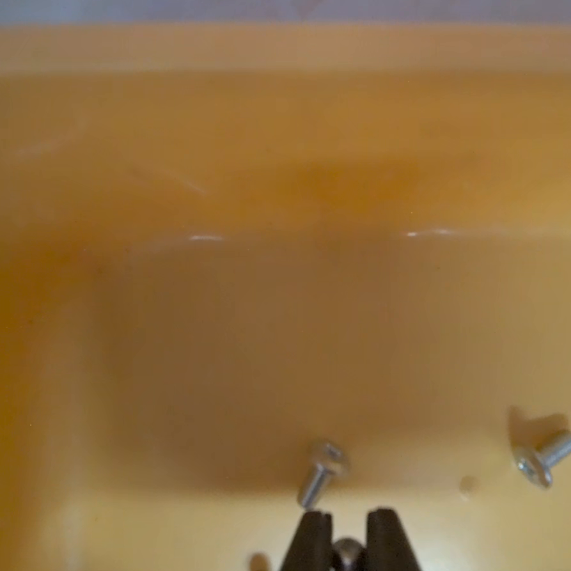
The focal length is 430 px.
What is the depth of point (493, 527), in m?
0.117
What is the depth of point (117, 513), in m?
0.111
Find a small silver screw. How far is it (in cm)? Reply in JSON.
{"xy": [536, 461], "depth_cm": 11.7}
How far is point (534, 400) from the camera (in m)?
0.118
